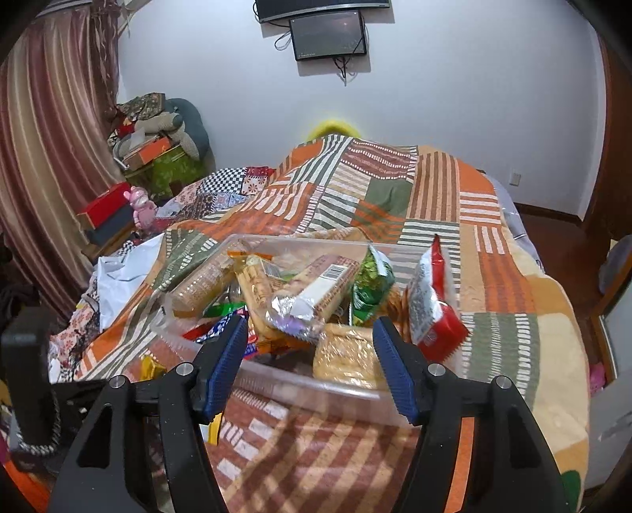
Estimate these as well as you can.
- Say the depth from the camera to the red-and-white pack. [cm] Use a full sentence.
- Judging by eye, the red-and-white pack is 15.3 cm from the camera.
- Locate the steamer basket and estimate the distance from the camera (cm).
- I can't see the steamer basket here.
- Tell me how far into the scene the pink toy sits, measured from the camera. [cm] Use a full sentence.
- The distance between the lens and the pink toy is 83.4 cm.
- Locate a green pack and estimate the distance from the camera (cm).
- x=369, y=284, 17.2 cm
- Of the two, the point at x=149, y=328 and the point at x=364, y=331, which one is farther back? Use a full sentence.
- Of the point at x=149, y=328 and the point at x=364, y=331, the one sitting further away is the point at x=149, y=328.
